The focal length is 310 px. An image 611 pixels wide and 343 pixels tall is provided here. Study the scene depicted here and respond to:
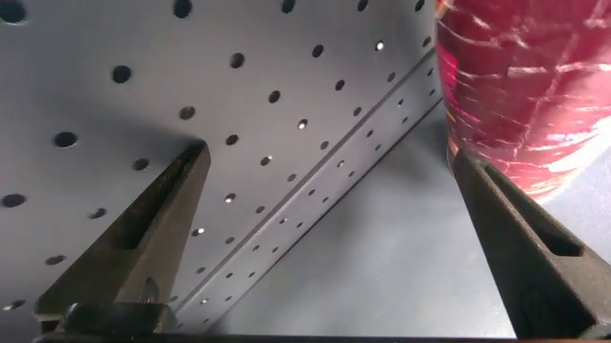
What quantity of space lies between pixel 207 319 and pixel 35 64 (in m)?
0.199

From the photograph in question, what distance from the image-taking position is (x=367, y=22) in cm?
12.3

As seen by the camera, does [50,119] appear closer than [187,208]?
Yes

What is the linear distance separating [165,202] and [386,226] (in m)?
0.149

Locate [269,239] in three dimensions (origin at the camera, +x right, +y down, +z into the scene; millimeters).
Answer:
(-23, 42, 197)

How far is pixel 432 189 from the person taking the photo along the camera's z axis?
0.201 m

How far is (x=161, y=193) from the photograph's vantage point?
9.6 centimetres

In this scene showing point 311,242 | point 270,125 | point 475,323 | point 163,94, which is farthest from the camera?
point 311,242

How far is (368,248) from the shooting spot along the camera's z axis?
0.204 m

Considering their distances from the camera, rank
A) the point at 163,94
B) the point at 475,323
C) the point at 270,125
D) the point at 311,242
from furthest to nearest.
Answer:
1. the point at 311,242
2. the point at 475,323
3. the point at 270,125
4. the point at 163,94

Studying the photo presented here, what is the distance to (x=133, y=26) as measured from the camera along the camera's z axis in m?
0.078

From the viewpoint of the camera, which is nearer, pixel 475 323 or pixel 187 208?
pixel 187 208

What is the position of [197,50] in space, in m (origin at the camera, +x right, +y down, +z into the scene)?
(-0.032, -0.035, 0.092)

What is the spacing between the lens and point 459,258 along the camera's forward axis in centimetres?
18.3

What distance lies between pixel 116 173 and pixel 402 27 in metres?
0.128

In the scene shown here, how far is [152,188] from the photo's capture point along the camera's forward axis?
0.096m

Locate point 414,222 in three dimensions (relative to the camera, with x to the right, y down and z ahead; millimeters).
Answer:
(70, 32, 198)

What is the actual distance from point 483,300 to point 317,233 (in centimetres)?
10.7

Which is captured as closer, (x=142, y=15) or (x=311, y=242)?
(x=142, y=15)

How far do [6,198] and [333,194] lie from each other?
0.159m

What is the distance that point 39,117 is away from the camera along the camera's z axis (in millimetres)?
79

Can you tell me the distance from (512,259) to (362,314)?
0.416 ft

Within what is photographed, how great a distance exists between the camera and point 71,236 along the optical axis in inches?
4.30
